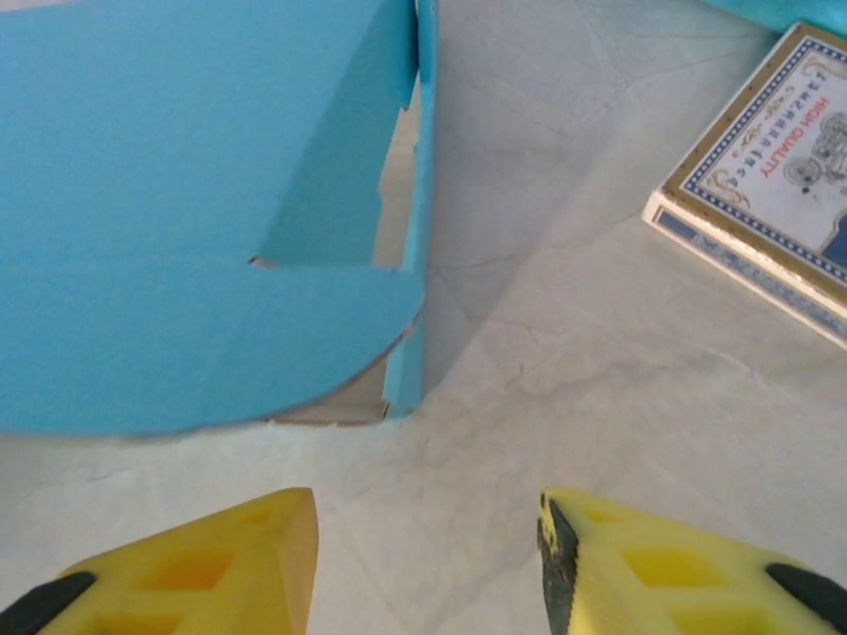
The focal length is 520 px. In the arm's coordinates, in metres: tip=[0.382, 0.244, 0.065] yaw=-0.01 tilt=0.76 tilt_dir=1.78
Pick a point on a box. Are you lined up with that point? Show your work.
Box: pixel (755, 201)
Going straight down, the gripper lands at: (462, 498)
Offset right in the picture ≈ 0.076 m
Offset up in the picture ≈ 0.069 m
Picture right, in the arm's axes = (cos(yaw), sin(yaw)) = (cos(-0.01), sin(-0.01)) = (1.000, -0.010)
Picture up, in the arm's axes = (-sin(yaw), cos(yaw)) = (0.010, 1.000)
Move = offset right × picture right + offset up × picture up = 0.076 × (1.000, -0.010) + 0.069 × (0.010, 1.000) = (0.077, 0.068) m
Goal = tip + move = (0.382, 0.244) + (0.077, 0.068) = (0.459, 0.312) m
Length of the move = √(0.077² + 0.068²) = 0.103 m
Lined up (within 0.02 m)? 0.103 ≥ 0.02, so no
